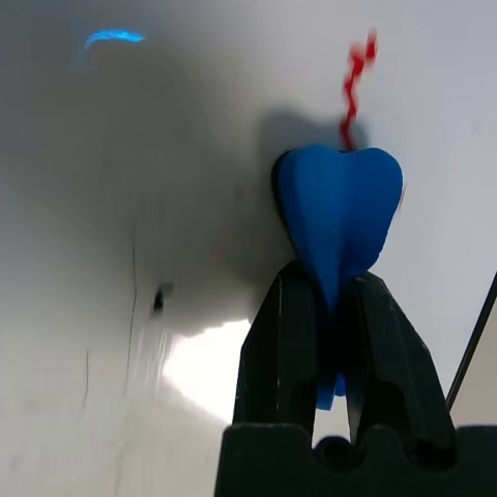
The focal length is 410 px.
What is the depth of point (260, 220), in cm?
12.4
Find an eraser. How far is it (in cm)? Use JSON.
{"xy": [339, 213], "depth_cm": 10.9}
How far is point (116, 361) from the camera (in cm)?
11.7
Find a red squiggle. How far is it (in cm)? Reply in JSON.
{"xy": [351, 87], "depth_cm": 11.9}
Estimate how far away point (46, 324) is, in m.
0.10
